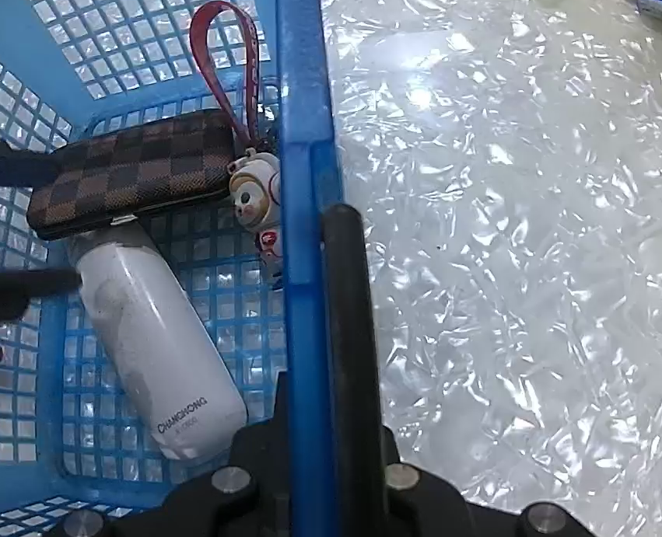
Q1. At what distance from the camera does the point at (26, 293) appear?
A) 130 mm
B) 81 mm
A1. A) 130 mm

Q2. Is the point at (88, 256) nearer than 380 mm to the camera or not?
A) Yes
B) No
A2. A) Yes

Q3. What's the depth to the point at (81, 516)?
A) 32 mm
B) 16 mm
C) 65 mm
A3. C) 65 mm

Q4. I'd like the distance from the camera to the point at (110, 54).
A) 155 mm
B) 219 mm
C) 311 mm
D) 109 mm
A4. B) 219 mm

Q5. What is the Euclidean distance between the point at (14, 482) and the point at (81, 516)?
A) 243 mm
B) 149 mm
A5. B) 149 mm

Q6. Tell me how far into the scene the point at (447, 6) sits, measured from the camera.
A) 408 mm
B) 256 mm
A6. B) 256 mm

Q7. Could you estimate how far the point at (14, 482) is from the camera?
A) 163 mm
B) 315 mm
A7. A) 163 mm

